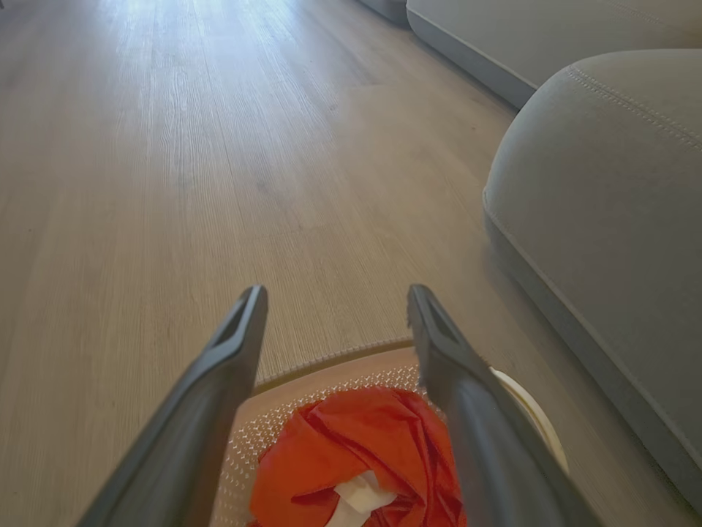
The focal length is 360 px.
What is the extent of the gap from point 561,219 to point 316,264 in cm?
38.0

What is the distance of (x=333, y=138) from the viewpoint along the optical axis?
92.1 cm

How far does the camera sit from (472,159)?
0.895 metres

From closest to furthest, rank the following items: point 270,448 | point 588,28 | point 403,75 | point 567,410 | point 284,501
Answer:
point 284,501, point 270,448, point 567,410, point 588,28, point 403,75

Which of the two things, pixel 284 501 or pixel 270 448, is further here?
pixel 270 448

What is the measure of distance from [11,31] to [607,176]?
219.4 cm

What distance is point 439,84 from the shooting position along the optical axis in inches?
46.68

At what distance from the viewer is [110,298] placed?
574 millimetres

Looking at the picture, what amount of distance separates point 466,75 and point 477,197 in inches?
27.48

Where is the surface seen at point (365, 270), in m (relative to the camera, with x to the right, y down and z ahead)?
(0.025, 0.012, 0.635)

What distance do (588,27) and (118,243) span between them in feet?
3.510

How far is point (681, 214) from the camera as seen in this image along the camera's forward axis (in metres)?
0.315

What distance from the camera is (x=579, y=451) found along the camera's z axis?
451 mm

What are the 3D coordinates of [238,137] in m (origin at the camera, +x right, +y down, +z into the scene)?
(-0.287, -0.322, 0.906)

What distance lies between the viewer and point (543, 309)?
1.711ft

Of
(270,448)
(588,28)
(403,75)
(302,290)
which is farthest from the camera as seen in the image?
(403,75)

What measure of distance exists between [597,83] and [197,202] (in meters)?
0.691

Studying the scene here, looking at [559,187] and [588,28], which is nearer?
[559,187]

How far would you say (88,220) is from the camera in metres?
0.687

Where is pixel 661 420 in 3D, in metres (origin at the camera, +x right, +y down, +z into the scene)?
(0.322, 0.163, 0.366)

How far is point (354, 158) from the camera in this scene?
0.865 metres

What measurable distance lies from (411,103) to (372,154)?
32.4cm

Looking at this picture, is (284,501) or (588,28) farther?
(588,28)
